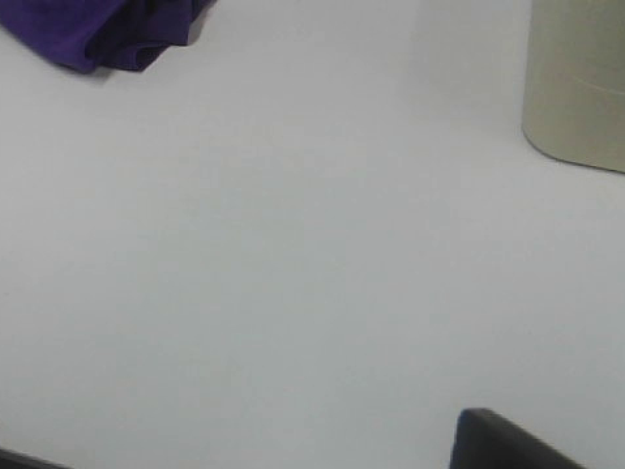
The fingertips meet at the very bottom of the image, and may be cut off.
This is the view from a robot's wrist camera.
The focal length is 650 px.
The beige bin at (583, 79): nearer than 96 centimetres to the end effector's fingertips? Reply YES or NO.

YES

